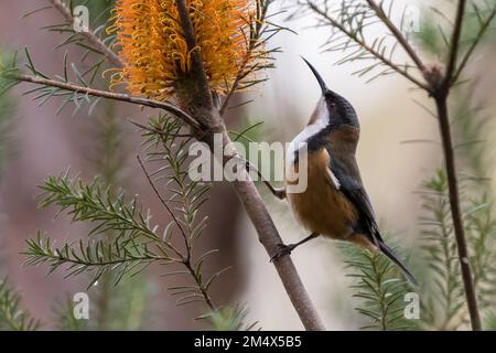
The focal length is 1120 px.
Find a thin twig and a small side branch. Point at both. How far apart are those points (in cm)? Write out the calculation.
Thin twig: pixel (185, 238), depth ~ 58.0 cm
Small side branch: pixel (108, 95), depth ~ 58.2 cm
Difference in the image plane ~ 8.4 cm
Depth difference = 58.2 - 58.0 = 0.2 cm
Total distance = sqrt(difference in the image plane**2 + depth difference**2) = sqrt(8.4**2 + 0.2**2) = 8.4 cm
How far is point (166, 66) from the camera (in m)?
0.64
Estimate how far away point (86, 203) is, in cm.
59.2
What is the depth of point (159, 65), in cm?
63.8
